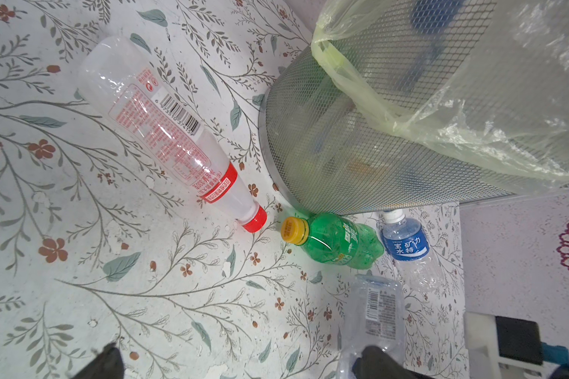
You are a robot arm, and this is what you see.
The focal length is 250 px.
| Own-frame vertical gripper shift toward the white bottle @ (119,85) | Up |
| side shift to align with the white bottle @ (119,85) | 9.2 cm to the left |
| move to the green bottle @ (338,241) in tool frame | 10.8 cm to the right, 7.5 cm down and 19.8 cm forward |
